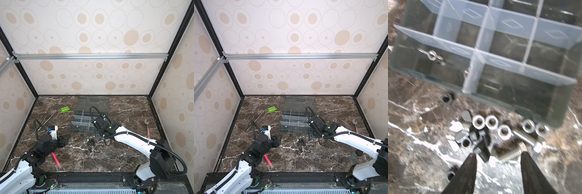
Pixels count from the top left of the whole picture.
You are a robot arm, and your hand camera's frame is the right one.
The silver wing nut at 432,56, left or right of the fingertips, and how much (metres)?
0.129 m left, roughly.
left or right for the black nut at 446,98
Confirmed: left.
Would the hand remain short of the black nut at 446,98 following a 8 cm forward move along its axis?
Yep
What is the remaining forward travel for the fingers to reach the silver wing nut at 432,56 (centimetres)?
Something like 16.4 cm.
